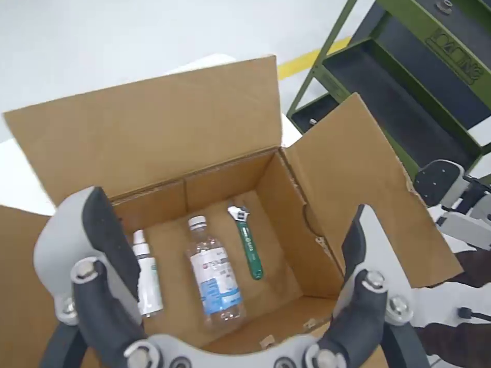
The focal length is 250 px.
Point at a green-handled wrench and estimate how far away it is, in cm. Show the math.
Location: (238, 214)
Edge pixels: (236, 206), (261, 277)
Apparent size = sqrt((261 - 236)^2 + (277 - 206)^2) = 75 px
Actual size ≈ 13.1 cm
Depth = focal length * actual size / apparent size = 250 * 13.1 / 75 = 43.7 cm
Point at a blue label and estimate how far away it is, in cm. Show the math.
Location: (215, 301)
Edge pixels: (215, 279), (224, 309)
Apparent size = sqrt((224 - 215)^2 + (309 - 279)^2) = 31 px
Actual size ≈ 4.7 cm
Depth = focal length * actual size / apparent size = 250 * 4.7 / 31 = 37.9 cm
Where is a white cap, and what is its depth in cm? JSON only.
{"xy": [197, 221], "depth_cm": 42.4}
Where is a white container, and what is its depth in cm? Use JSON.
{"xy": [151, 305], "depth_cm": 36.9}
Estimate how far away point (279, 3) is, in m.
1.708
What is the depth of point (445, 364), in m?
1.050
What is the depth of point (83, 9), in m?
1.380
